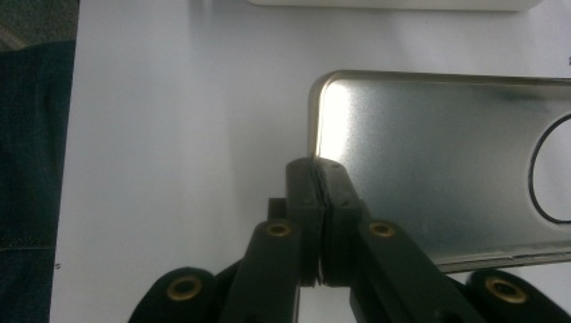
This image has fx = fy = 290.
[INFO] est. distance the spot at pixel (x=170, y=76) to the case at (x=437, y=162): 18 centimetres.
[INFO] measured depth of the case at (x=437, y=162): 16 centimetres.
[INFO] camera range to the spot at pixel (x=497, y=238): 17 centimetres.
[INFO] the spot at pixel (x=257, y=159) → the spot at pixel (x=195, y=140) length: 4 centimetres.
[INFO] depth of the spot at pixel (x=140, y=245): 17 centimetres.
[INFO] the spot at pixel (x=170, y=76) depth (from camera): 20 centimetres.
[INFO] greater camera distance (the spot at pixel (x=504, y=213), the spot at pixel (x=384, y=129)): The spot at pixel (x=504, y=213).
